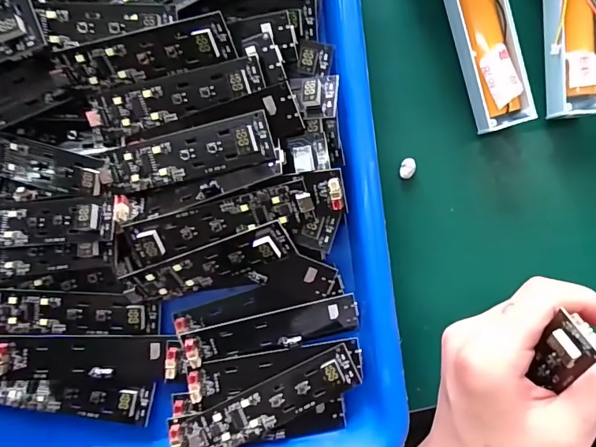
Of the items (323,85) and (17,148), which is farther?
(17,148)

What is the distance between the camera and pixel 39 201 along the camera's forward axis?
27.1 centimetres

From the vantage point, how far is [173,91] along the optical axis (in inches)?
9.57

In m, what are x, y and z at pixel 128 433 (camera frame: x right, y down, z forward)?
(-0.091, 0.117, 0.276)

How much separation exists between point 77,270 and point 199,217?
0.081 m

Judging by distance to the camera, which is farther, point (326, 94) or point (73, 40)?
point (73, 40)

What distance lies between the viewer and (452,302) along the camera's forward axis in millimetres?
256

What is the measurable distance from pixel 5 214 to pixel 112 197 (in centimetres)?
6.1

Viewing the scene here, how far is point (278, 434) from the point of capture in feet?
0.824

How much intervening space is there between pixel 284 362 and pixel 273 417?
0.094 feet

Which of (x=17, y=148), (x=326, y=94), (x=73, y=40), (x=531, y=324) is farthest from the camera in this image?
(x=17, y=148)

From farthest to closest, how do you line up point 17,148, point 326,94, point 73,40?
1. point 17,148
2. point 73,40
3. point 326,94

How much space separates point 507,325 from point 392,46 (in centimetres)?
17.1

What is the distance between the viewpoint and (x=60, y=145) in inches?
10.84

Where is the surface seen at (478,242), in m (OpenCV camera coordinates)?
(0.107, 0.011, 0.254)

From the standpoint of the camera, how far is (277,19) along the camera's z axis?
0.768 ft

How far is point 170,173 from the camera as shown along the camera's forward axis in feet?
0.805

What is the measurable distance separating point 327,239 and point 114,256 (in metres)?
0.112

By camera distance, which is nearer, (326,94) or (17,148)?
(326,94)

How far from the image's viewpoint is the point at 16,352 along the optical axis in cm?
27.2

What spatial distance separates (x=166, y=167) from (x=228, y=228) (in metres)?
0.043

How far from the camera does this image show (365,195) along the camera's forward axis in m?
0.230

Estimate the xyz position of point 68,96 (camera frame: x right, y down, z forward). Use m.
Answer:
(-0.114, -0.066, 0.260)
